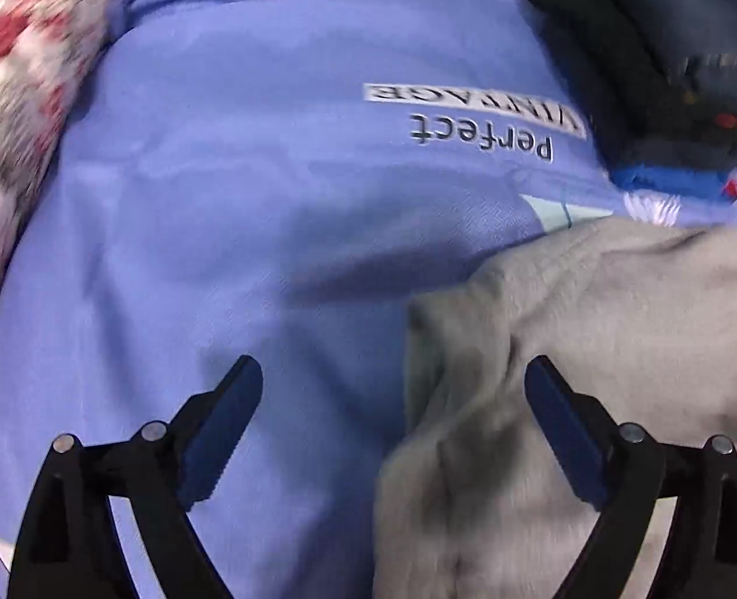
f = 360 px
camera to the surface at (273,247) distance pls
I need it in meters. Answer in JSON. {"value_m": 0.197}
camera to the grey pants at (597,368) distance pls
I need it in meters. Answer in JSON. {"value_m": 0.173}
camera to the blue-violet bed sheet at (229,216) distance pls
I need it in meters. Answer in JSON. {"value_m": 0.202}
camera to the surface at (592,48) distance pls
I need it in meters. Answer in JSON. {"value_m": 0.182}
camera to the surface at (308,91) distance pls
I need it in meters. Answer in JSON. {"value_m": 0.221}
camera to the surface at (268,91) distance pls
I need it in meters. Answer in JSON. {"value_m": 0.221}
